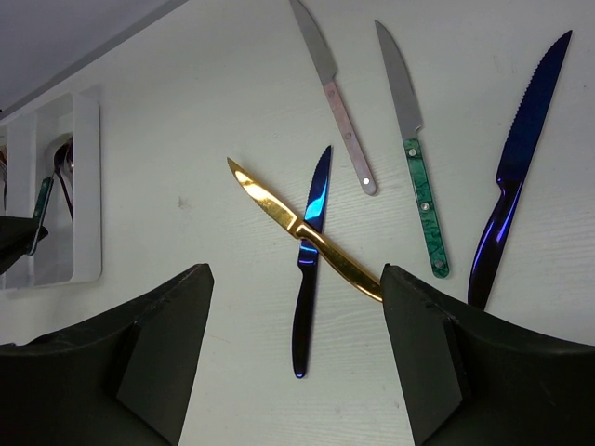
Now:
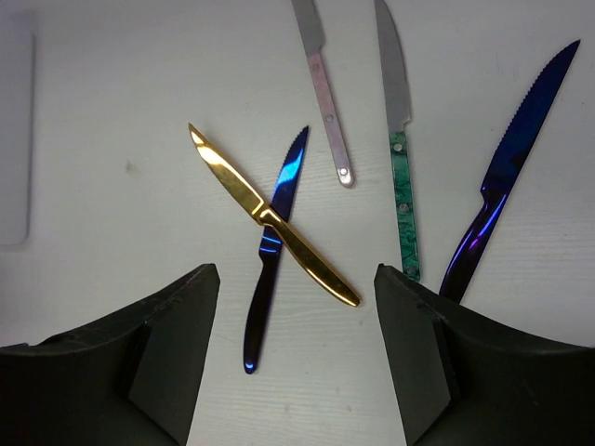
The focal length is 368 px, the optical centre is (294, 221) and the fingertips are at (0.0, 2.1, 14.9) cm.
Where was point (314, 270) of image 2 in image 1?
[349, 274]
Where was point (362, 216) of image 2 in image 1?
[388, 220]
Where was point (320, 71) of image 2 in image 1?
[335, 96]
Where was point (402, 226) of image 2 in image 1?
[425, 223]
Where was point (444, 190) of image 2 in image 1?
[462, 185]
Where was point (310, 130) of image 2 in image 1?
[332, 149]
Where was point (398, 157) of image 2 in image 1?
[414, 161]
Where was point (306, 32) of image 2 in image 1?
[320, 65]
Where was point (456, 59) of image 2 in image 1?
[457, 65]
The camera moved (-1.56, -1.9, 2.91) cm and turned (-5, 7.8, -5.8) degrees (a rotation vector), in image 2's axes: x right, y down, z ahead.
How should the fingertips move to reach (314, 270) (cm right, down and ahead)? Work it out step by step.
Match in image 1: (349, 274)
Lens distortion: small
Corrected for the turn = (349, 274) rotated by (5, -7.8, 5.8) degrees = (294, 244)
Parallax in y = 244 - 270 = -26 px
Pixels from centre = 244 - 221 = 23 px
Depth = (focal length * move down - pixels from centre * move ahead) / parallax = (368 * (-1.9) - 23 * 2.91) / (-26) = (-699.2 - 66.93) / (-26) = -766.13 / (-26) = 29.5 cm
Right of the camera = (x - centre x) * depth / focal length = (314 - 294) * 29.5 / 368 = 1.6 cm
Down from the camera = (y - centre y) * depth / focal length = (270 - 221) * 29.5 / 368 = 3.9 cm
Offset = (right, down, depth) - fingertips = (1.6, 3.9, 29.5) - (0.0, 2.1, 14.9) = (1.6, 1.8, 14.6) cm
Between the fingers? no
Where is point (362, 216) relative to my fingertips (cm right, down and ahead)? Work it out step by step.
Match in image 1: (388, 220)
Lens distortion: small
Corrected for the turn = (388, 220) rotated by (5, -7.8, 5.8) degrees = (338, 195)
Parallax in x = 338 - 362 = -24 px
Pixels from centre = 338 - 294 = 44 px
Depth = (focal length * move right - pixels from centre * move ahead) / parallax = (368 * (-1.56) - 44 * 2.91) / (-24) = (-574.08 - 128.04) / (-24) = -702.12 / (-24) = 29.3 cm
Right of the camera = (x - centre x) * depth / focal length = (362 - 294) * 29.3 / 368 = 5.4 cm
Down from the camera = (y - centre y) * depth / focal length = (216 - 221) * 29.3 / 368 = -0.4 cm
Offset = (right, down, depth) - fingertips = (5.4, -0.4, 29.3) - (0.0, 2.1, 14.9) = (5.4, -2.5, 14.4) cm
Between the fingers? no
